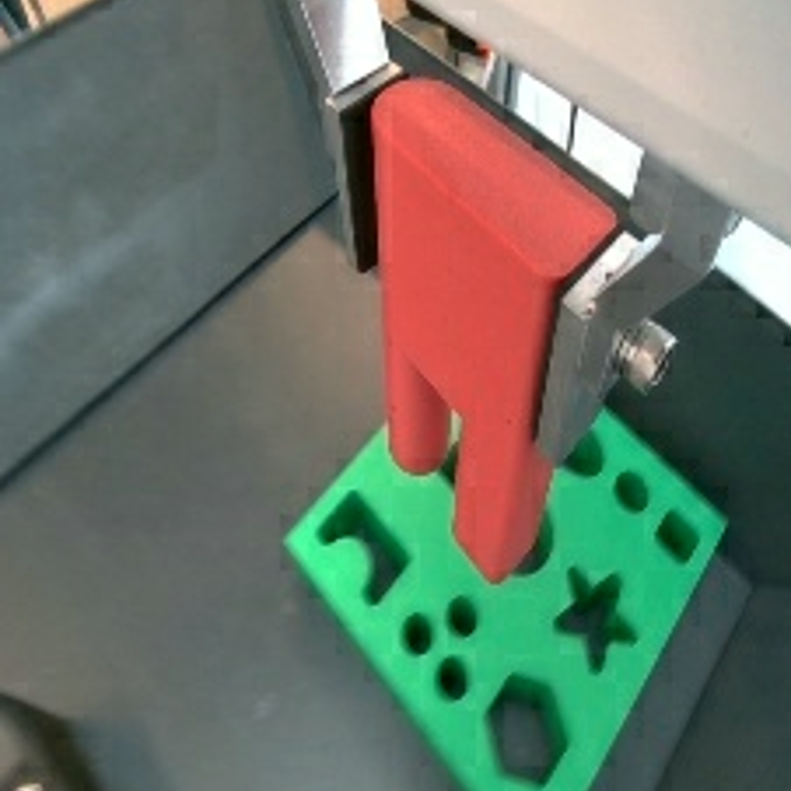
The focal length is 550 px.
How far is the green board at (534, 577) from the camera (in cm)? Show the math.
Actual span ≈ 23.3 cm
Edge pixels: (407, 705), (657, 455)
Apparent span = √((657 − 407)² + (705 − 455)²) = 354 px
Distance from the camera = focal length × actual span ÷ apparent span = 550 × 23.3 ÷ 354 = 36.2 cm
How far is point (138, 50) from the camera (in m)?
0.491
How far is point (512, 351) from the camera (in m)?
0.121
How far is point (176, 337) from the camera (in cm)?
51.8
